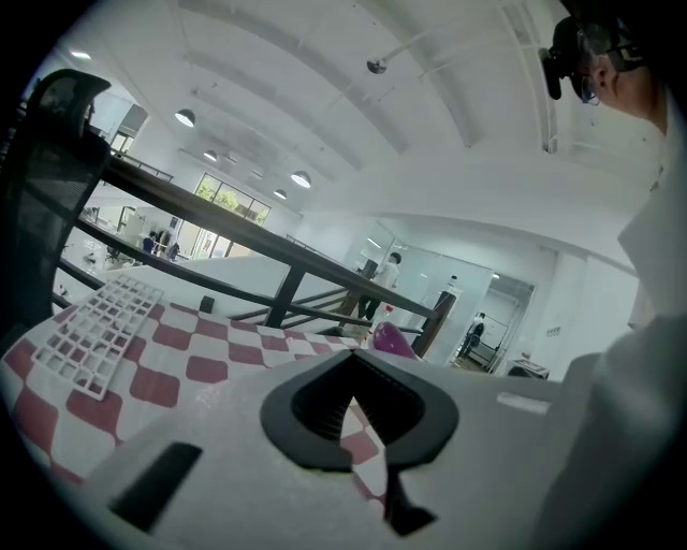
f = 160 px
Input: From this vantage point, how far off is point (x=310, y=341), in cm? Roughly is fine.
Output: roughly 57 cm
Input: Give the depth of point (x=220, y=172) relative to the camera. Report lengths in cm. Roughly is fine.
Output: roughly 453 cm
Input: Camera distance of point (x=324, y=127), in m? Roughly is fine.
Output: roughly 2.91 m
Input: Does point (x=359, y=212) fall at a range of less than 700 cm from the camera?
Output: yes
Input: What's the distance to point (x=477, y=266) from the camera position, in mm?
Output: roughly 3133 mm
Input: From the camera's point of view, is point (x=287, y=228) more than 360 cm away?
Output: yes
